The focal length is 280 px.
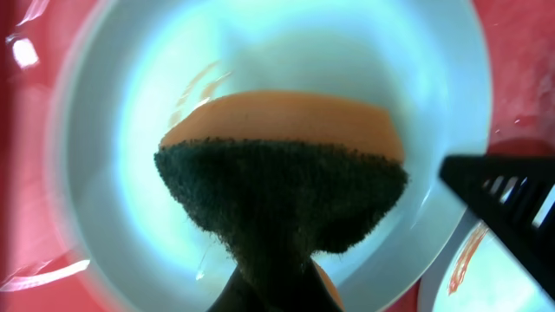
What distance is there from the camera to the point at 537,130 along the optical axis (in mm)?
183

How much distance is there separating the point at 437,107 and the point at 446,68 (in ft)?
0.065

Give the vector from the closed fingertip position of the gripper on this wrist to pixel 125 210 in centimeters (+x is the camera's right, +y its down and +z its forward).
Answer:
(-6.0, -1.2, 1.7)

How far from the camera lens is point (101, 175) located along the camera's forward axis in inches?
4.18

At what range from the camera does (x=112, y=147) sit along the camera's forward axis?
0.345 feet

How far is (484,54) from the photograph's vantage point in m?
0.147

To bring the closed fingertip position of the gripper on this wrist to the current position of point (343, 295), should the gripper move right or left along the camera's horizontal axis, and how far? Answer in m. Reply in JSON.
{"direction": "right", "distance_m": 0.040}

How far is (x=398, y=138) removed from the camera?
5.84 inches

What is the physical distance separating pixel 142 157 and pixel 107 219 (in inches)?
1.13

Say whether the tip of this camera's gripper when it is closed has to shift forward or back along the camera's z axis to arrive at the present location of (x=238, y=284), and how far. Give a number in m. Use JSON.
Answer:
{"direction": "back", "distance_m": 0.031}

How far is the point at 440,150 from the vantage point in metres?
0.158

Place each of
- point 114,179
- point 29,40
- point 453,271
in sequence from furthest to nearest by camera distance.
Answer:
1. point 453,271
2. point 114,179
3. point 29,40

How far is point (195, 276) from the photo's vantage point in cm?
12.6

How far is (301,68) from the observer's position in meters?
0.120

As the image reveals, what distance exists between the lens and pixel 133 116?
105 mm

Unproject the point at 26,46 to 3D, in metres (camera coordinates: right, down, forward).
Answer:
(-0.080, -0.035, 0.088)

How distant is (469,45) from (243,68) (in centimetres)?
11.7

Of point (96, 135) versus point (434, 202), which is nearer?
point (96, 135)

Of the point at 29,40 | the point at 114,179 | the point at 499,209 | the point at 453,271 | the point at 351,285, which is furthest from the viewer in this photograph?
the point at 453,271

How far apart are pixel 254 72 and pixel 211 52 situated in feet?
0.061

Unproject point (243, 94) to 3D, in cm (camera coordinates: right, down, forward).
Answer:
(-1.4, -2.6, 11.5)

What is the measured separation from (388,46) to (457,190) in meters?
0.083

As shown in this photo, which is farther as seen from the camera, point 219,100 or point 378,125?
point 378,125

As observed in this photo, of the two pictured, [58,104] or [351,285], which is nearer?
[58,104]

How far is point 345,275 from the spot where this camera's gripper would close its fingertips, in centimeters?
9.1

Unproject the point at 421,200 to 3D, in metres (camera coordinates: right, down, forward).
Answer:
(0.085, 0.026, 0.167)

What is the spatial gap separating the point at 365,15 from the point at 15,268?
17.2cm
